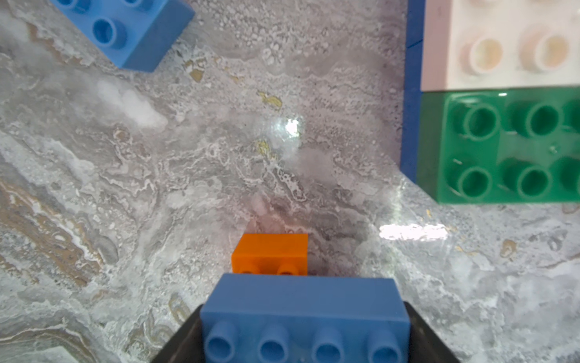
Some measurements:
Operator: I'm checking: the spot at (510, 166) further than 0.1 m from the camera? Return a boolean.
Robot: False
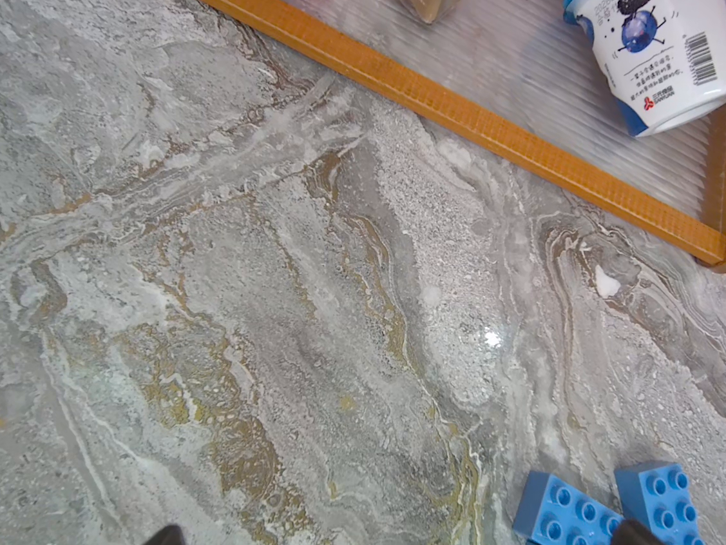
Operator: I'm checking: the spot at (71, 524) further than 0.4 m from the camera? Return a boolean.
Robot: False
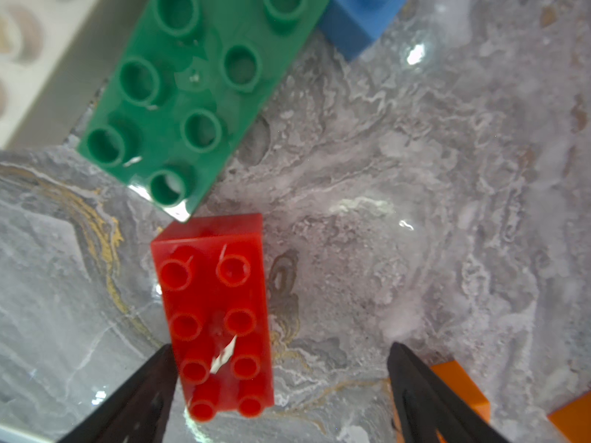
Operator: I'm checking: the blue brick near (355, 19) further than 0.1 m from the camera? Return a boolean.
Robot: False
